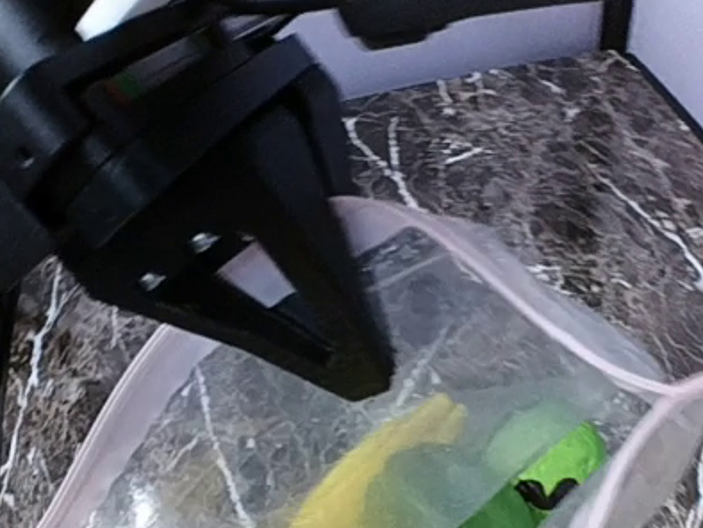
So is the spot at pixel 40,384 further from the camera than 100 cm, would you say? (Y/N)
N
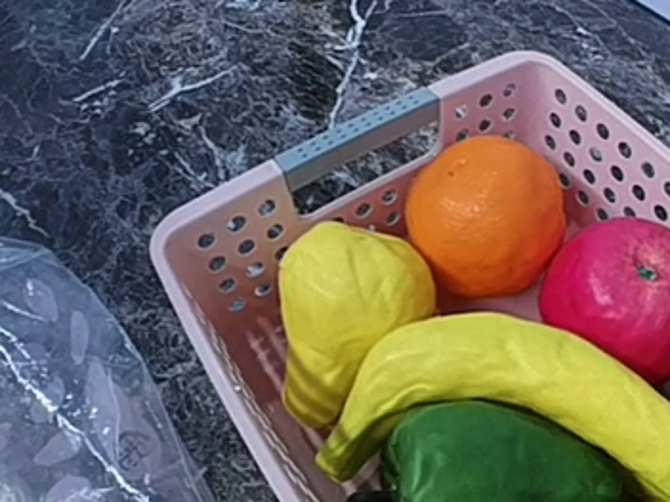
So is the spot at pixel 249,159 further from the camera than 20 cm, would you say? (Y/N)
Y
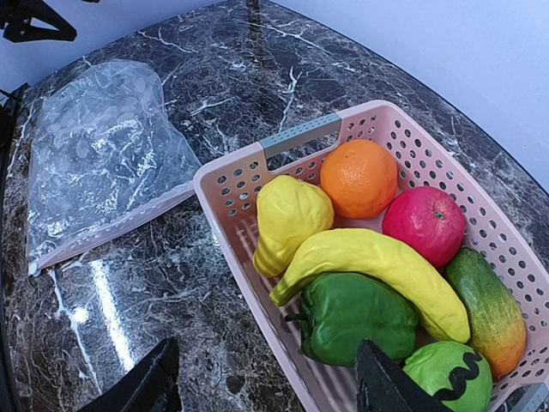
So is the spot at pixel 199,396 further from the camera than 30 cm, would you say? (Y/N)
N
